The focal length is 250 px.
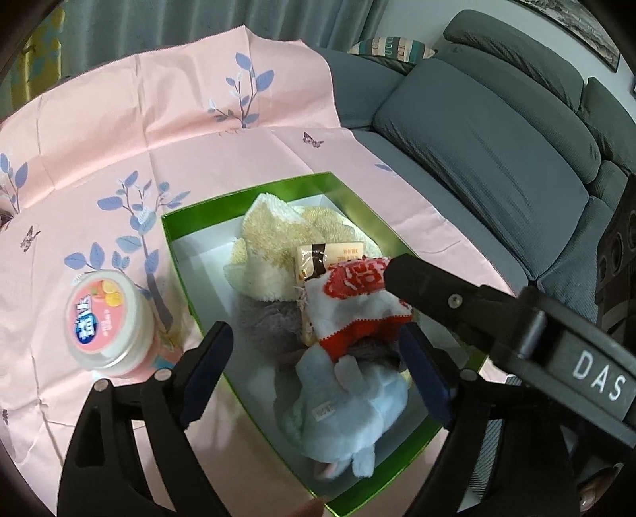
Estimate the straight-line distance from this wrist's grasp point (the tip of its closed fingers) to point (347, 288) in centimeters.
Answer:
2.5

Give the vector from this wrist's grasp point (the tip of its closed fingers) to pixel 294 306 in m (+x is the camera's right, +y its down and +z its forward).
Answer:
(-0.019, 0.001, 0.055)

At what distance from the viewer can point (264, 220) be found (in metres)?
0.203

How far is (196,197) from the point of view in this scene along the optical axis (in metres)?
0.293

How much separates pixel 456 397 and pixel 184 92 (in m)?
0.568

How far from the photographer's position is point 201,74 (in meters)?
0.346

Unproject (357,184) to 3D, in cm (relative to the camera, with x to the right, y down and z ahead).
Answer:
(6.9, -13.6, 42.3)

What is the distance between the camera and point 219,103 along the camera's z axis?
390 millimetres

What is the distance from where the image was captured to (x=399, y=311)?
0.467 ft

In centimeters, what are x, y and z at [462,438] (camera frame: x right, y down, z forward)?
(3.9, 4.8, 4.4)

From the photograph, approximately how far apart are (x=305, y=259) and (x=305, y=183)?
0.448 ft

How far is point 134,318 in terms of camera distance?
0.100 m

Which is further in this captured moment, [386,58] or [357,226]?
[386,58]

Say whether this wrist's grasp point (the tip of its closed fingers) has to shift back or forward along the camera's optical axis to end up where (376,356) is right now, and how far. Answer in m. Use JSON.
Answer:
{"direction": "forward", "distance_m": 0.020}

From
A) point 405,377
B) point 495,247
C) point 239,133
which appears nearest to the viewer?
point 405,377

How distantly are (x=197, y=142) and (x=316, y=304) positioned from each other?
41.3 centimetres

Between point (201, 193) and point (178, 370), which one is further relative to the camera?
point (201, 193)

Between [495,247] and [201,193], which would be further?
[495,247]

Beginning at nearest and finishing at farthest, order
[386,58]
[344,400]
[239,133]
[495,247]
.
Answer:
[344,400], [239,133], [495,247], [386,58]

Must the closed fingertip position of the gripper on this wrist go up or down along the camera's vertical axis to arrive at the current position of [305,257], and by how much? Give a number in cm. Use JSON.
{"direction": "up", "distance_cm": 3.7}

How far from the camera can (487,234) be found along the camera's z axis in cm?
49.6

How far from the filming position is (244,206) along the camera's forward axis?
0.238 m

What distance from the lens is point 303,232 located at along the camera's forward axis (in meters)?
0.223

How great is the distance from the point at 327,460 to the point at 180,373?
110 mm

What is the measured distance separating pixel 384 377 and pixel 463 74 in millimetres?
830

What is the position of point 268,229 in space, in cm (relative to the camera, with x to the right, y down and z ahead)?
(-4.2, -2.6, 20.0)

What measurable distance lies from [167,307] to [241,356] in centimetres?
9.0
